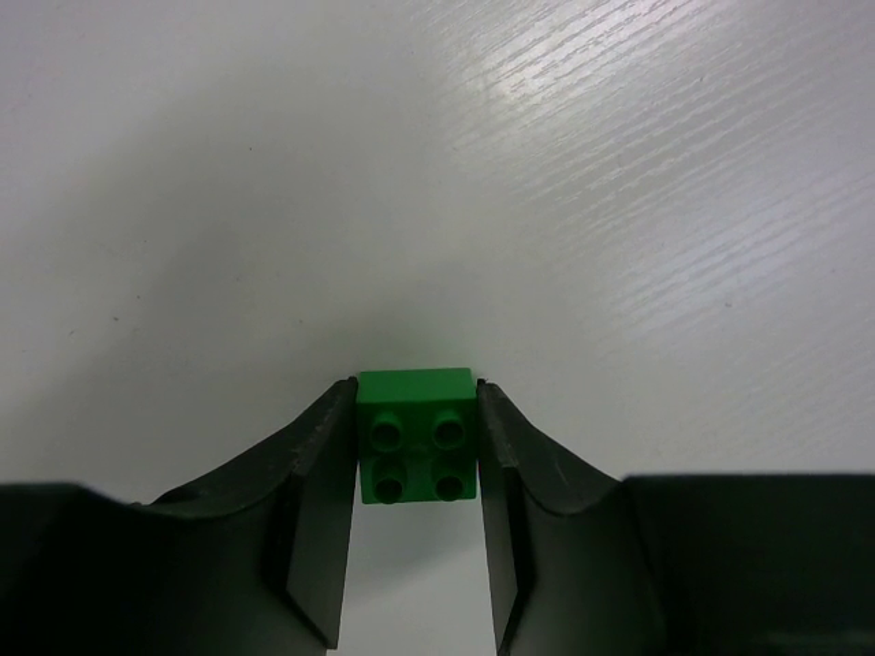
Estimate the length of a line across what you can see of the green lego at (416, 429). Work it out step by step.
Actual span ≈ 3.4 cm
Edge pixels: (415, 371), (419, 501)
Span in pixels = √((419 − 415)² + (501 − 371)²) = 130 px
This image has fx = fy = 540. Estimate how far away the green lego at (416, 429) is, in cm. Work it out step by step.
Depth = focal length × actual span / span in pixels = 540 × 3.4 / 130 = 14.1 cm
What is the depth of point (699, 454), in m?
0.17
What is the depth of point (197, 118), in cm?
12.7
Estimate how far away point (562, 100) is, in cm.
13.1
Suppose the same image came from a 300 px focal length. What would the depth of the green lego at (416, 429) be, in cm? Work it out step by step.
Depth = focal length × actual span / span in pixels = 300 × 3.4 / 130 = 7.8 cm
